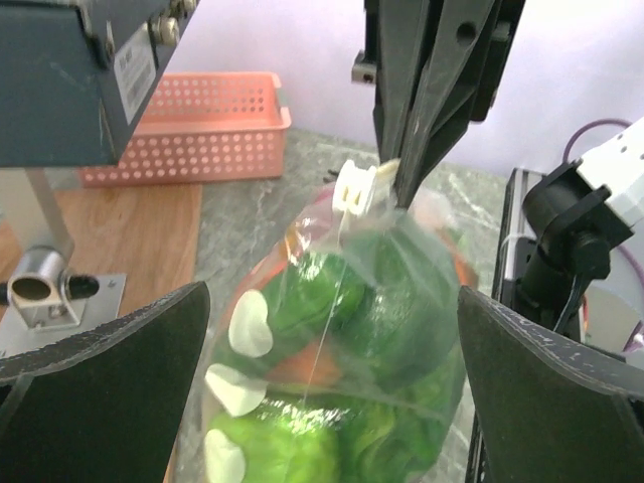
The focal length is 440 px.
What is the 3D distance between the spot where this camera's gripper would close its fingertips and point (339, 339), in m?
0.02

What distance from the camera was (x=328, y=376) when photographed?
0.535 ft

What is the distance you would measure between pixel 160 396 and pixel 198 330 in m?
0.03

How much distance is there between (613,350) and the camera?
0.41 meters

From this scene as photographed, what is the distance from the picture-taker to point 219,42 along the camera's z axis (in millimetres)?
740

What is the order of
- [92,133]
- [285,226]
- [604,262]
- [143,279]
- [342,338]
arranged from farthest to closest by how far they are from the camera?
1. [285,226]
2. [143,279]
3. [604,262]
4. [342,338]
5. [92,133]

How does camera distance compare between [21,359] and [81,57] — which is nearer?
[21,359]

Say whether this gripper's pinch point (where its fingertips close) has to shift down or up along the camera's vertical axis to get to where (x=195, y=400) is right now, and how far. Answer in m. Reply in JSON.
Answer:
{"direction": "down", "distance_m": 0.116}

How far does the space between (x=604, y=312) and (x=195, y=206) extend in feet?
1.63

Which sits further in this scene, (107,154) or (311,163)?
(311,163)

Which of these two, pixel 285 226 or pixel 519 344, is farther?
pixel 285 226

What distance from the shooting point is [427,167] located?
20.2cm

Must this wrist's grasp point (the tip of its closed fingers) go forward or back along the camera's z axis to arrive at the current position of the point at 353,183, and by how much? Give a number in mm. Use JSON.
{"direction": "back", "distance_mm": 30}

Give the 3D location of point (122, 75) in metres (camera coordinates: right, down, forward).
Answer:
(-0.061, -0.051, 0.137)

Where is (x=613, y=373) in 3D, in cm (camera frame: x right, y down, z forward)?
(5.2, 2.4, 7.3)

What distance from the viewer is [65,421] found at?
77mm

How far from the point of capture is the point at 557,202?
0.38 metres

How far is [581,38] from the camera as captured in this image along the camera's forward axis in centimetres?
54.4

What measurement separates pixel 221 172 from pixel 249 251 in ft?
0.50

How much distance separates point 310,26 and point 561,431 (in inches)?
27.52

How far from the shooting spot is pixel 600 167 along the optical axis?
1.195 feet

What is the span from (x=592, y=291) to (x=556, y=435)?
19.02 inches

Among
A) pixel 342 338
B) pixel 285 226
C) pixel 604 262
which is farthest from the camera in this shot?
pixel 285 226

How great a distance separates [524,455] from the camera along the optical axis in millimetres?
88

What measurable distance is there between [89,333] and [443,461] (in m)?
0.32

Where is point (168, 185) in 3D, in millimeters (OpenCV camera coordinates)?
(-207, -76, 603)

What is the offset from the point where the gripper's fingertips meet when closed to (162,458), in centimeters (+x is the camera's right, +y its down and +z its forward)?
(-4.6, 3.9, -3.3)
